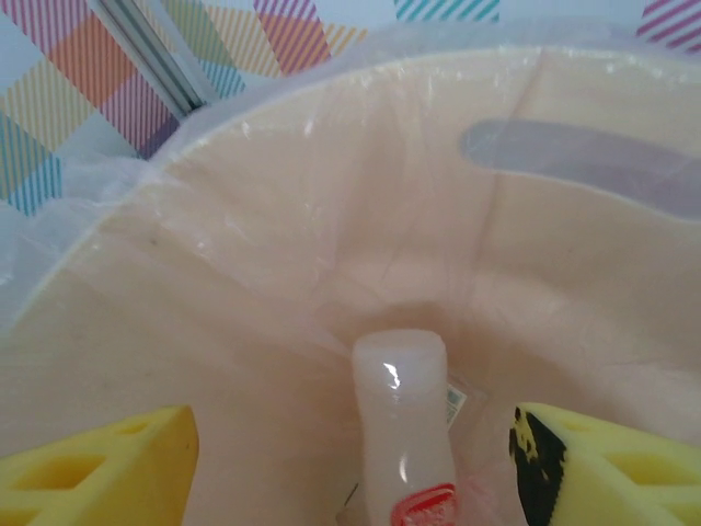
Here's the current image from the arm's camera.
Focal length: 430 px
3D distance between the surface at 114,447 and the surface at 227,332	12 centimeters
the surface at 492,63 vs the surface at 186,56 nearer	the surface at 492,63
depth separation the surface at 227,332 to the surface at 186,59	42 centimeters
